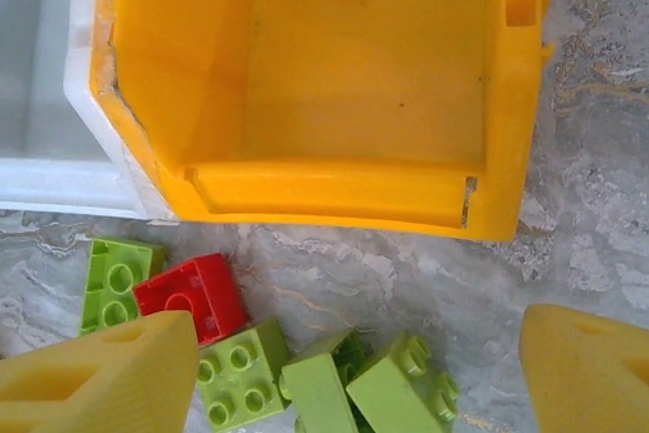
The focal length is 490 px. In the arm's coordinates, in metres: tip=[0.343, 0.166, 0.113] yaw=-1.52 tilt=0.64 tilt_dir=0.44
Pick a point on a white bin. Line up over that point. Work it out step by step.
White bin: pixel (73, 177)
Where the gripper would land: (428, 274)
Offset right in the picture: about -0.126 m
Offset up in the picture: about 0.039 m
Picture right, in the arm's axes = (cos(yaw), sin(yaw)) = (cos(-1.52), sin(-1.52)) = (0.051, -0.999)
Picture up, in the arm's axes = (-sin(yaw), cos(yaw)) = (0.999, 0.051)
Move = offset right * picture right + offset up * picture up = -0.126 * (0.051, -0.999) + 0.039 * (0.999, 0.051) = (0.033, 0.128) m
Target = tip + move = (0.343, 0.166) + (0.033, 0.128) = (0.376, 0.294) m
Length of the move = sqrt(0.033^2 + 0.128^2) = 0.132 m
Lined up already (within 0.02 m)? 0.132 >= 0.02, so no
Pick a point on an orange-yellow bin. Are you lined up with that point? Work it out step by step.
Orange-yellow bin: pixel (275, 96)
Where the gripper would land: (428, 274)
Offset right in the picture: about -0.059 m
Offset up in the picture: about 0.073 m
Picture right, in the arm's axes = (cos(yaw), sin(yaw)) = (cos(-1.52), sin(-1.52)) = (0.051, -0.999)
Picture up, in the arm's axes = (-sin(yaw), cos(yaw)) = (0.999, 0.051)
Move = offset right * picture right + offset up * picture up = -0.059 * (0.051, -0.999) + 0.073 * (0.999, 0.051) = (0.070, 0.063) m
Target = tip + move = (0.343, 0.166) + (0.070, 0.063) = (0.413, 0.229) m
Length of the move = sqrt(0.070^2 + 0.063^2) = 0.094 m
Lined up (within 0.02 m)? 0.094 >= 0.02, so no
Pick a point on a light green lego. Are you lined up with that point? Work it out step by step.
Light green lego: pixel (121, 264)
Where the gripper would land: (428, 274)
Offset right in the picture: about -0.130 m
Offset up in the picture: about 0.005 m
Picture right, in the arm's axes = (cos(yaw), sin(yaw)) = (cos(-1.52), sin(-1.52)) = (0.051, -0.999)
Picture up, in the arm's axes = (-sin(yaw), cos(yaw)) = (0.999, 0.051)
Move = offset right * picture right + offset up * picture up = -0.130 * (0.051, -0.999) + 0.005 * (0.999, 0.051) = (-0.002, 0.130) m
Target = tip + move = (0.343, 0.166) + (-0.002, 0.130) = (0.341, 0.296) m
Length of the move = sqrt((-0.002)^2 + 0.130^2) = 0.130 m
Lined up (within 0.02 m)? 0.130 >= 0.02, so no
